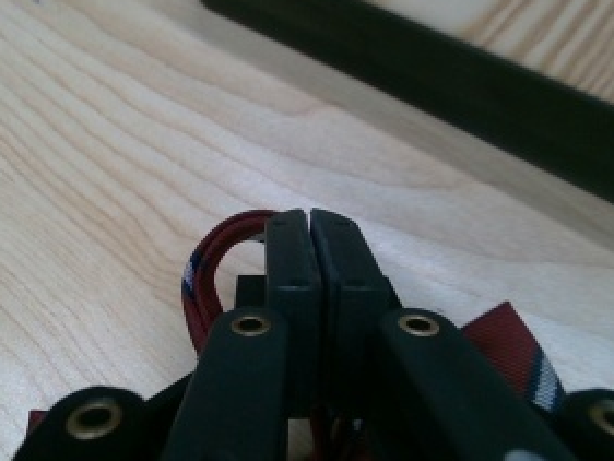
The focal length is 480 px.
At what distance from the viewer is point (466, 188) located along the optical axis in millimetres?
142

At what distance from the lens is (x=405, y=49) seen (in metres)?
0.14

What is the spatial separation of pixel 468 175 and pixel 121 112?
117 mm

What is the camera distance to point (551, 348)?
0.402 ft

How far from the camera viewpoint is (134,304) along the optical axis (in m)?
0.13

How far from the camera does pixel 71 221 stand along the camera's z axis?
0.14 meters

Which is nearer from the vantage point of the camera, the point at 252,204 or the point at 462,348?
the point at 462,348

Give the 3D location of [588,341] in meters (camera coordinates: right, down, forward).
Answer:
(0.069, 0.028, 0.123)

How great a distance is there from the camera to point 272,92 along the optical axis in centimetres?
16.2

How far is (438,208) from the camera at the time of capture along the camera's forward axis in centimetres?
14.0

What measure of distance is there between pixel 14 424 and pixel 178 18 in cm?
15.0

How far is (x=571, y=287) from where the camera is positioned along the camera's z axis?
12.9 cm

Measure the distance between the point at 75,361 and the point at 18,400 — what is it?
0.02m

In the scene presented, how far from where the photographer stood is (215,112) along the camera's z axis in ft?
0.52

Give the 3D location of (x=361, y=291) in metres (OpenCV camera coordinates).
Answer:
(0.009, 0.010, 0.080)

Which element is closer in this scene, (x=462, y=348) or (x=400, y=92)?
(x=462, y=348)

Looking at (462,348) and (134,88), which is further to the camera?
(134,88)

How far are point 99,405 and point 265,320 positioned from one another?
27mm

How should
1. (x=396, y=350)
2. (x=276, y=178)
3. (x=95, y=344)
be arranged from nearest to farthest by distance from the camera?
(x=396, y=350)
(x=95, y=344)
(x=276, y=178)

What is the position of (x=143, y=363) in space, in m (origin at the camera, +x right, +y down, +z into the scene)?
(-0.044, 0.036, 0.124)

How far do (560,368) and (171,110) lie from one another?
13.8 centimetres

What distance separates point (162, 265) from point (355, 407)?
0.247 ft

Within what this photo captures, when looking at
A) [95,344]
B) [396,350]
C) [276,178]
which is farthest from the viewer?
[276,178]
